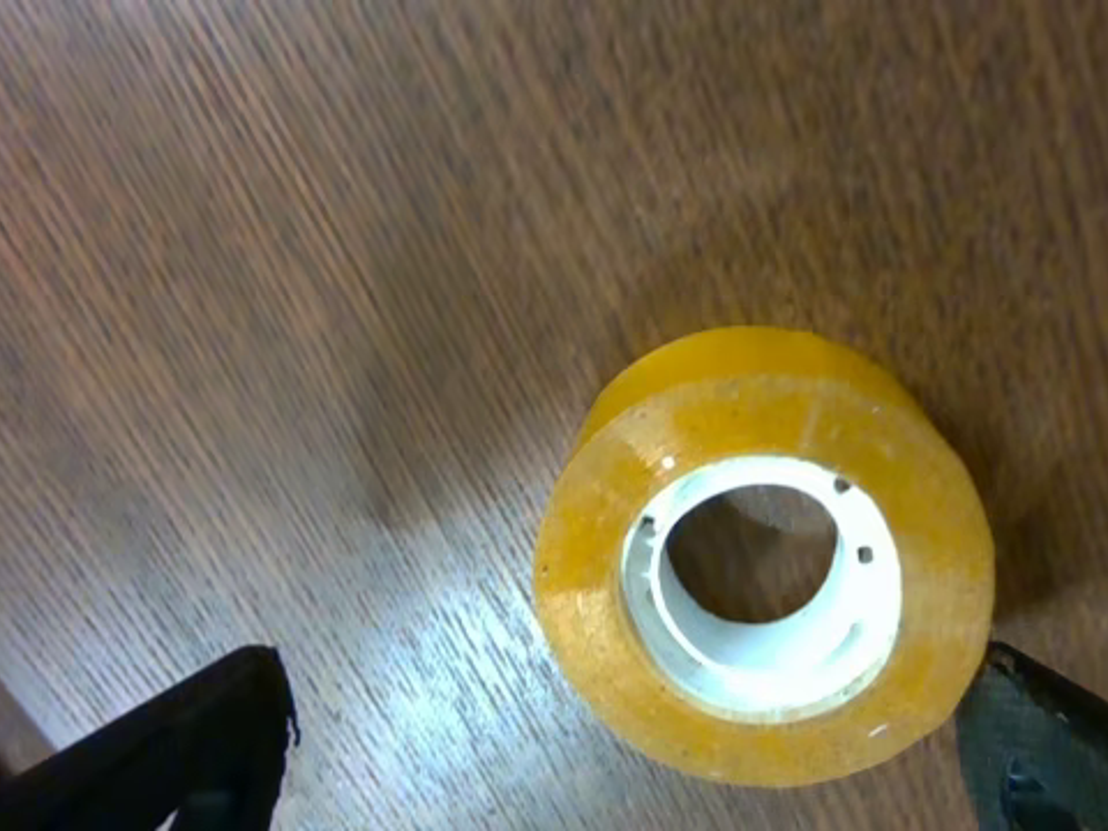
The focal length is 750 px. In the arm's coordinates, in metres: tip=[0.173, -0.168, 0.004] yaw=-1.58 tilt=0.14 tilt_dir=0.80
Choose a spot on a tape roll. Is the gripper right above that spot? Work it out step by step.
Tape roll: pixel (779, 702)
Where the gripper would land: (623, 683)
Gap right in the picture ~ 0.020 m
Gap up in the picture ~ -0.001 m
Picture right, in the arm's axes = (cos(yaw), sin(yaw)) = (cos(-1.58), sin(-1.58)) = (-0.009, -1.000)
Picture up, in the arm's axes = (-sin(yaw), cos(yaw)) = (1.000, -0.009)
Move = gap right * picture right + gap up * picture up = 0.020 * (-0.009, -1.000) + (-0.001) * (1.000, -0.009) = (-0.001, -0.020) m
Goal = tip + move = (0.173, -0.168) + (-0.001, -0.020) = (0.172, -0.188) m
Length of the move = sqrt((-0.001)**2 + (-0.020)**2) = 0.02002 m
Lined up (within 0.02 m)? 0.02002 >= 0.02, so no
